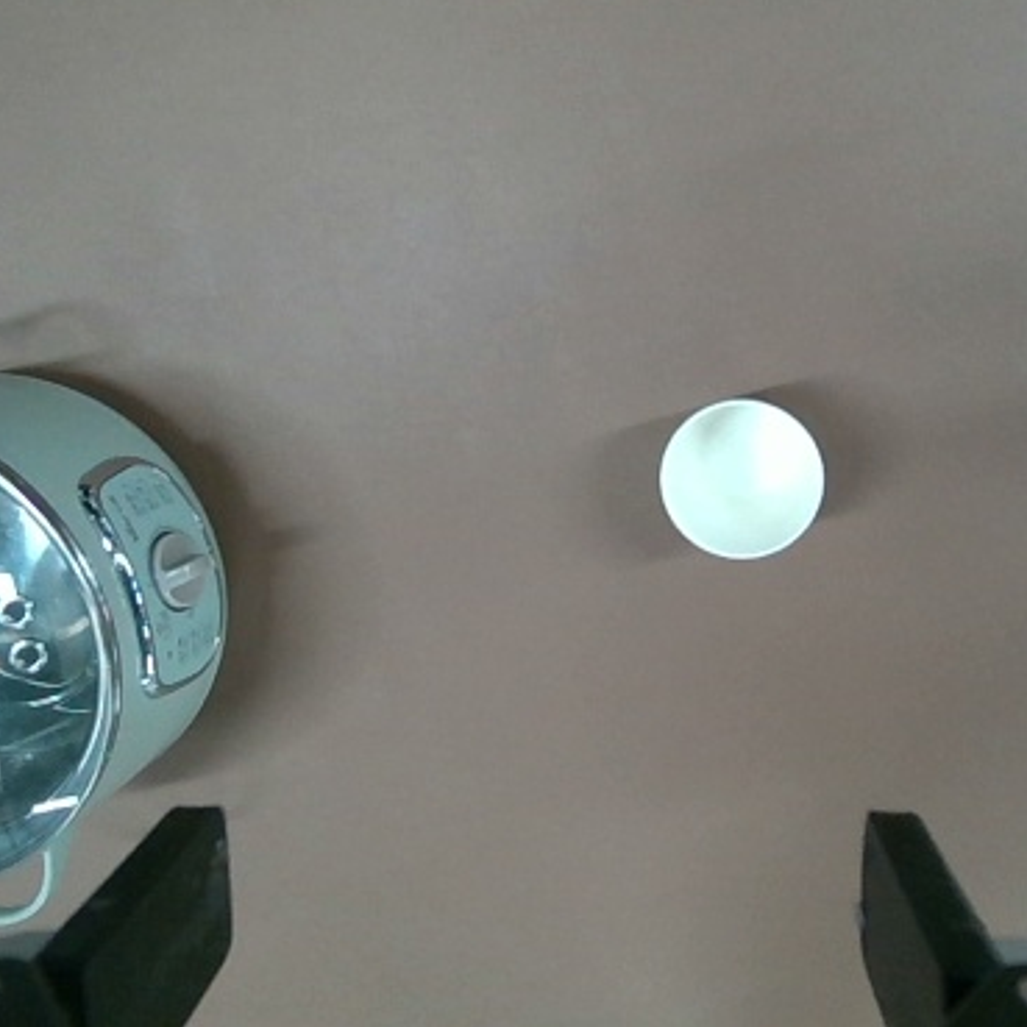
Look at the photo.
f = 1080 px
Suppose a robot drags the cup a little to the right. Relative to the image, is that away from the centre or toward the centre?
Away from the centre
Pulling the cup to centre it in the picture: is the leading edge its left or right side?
Left
